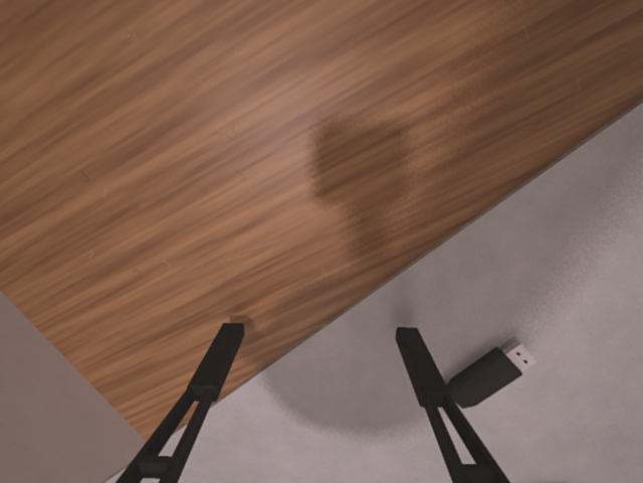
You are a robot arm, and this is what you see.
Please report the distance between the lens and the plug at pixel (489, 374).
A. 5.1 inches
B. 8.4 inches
A.

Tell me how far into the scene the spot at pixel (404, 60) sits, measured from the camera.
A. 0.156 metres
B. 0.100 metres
B.

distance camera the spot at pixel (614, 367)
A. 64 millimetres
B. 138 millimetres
B.

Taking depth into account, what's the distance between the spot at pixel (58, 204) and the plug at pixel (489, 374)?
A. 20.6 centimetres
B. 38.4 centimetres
A.

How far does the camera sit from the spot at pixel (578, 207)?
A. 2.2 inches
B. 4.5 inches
B.

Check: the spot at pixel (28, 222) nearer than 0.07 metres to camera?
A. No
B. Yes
A.

